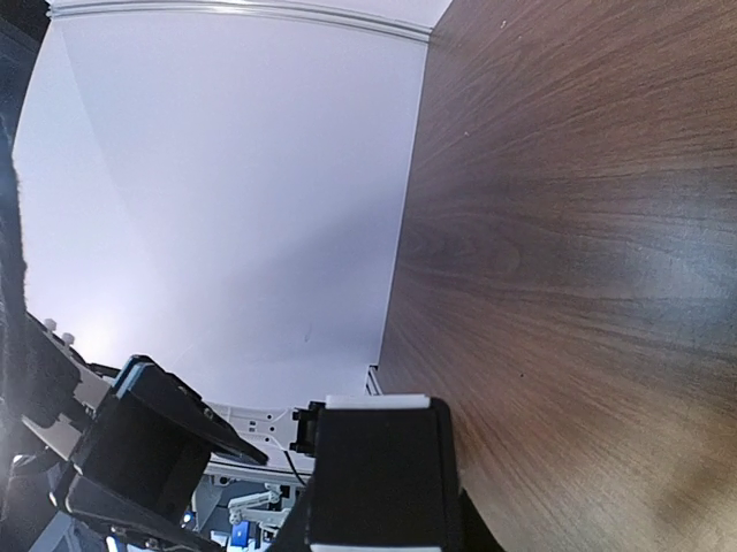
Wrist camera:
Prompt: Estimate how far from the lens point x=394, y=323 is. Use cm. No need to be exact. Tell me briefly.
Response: Along the camera's viewing axis, point x=394, y=323 is 66 centimetres out.

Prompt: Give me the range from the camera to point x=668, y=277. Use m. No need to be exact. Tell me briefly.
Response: Along the camera's viewing axis, point x=668, y=277 is 0.15 metres out.

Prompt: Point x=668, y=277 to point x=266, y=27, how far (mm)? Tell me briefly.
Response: A string stretched from point x=668, y=277 to point x=266, y=27 would measure 843 millimetres.

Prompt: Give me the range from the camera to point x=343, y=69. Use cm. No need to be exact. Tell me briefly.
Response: Point x=343, y=69 sits 73 centimetres from the camera.

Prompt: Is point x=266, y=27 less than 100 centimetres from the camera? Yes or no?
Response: Yes.

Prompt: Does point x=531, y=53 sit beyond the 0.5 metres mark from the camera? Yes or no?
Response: No.

